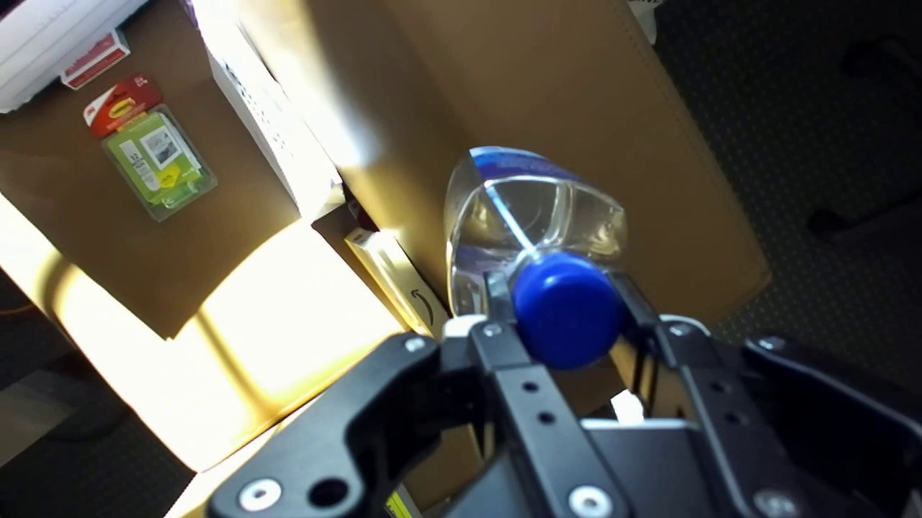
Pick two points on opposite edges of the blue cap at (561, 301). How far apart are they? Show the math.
Actual size ≈ 3.3 cm
Edges: (537, 260), (595, 360)
Size in the image = √((595 − 537)² + (360 − 260)²) = 116 px
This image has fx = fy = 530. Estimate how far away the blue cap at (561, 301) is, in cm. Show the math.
Distance = focal length × actual size / size in the image = 530 × 3.3 / 116 = 15.1 cm
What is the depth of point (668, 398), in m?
0.113
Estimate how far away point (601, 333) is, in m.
0.148
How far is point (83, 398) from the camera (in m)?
0.795
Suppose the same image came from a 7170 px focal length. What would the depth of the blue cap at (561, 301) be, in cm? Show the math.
Distance = focal length × actual size / size in the image = 7170 × 3.3 / 116 = 204.0 cm
